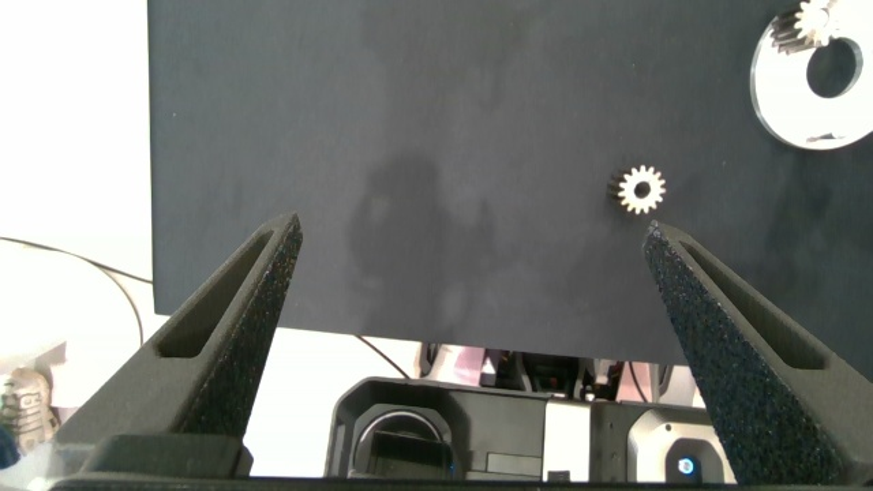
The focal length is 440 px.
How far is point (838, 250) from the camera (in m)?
0.431
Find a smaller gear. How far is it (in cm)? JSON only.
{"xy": [637, 190], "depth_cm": 39.8}
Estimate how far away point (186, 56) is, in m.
0.371
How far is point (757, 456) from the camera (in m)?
0.080
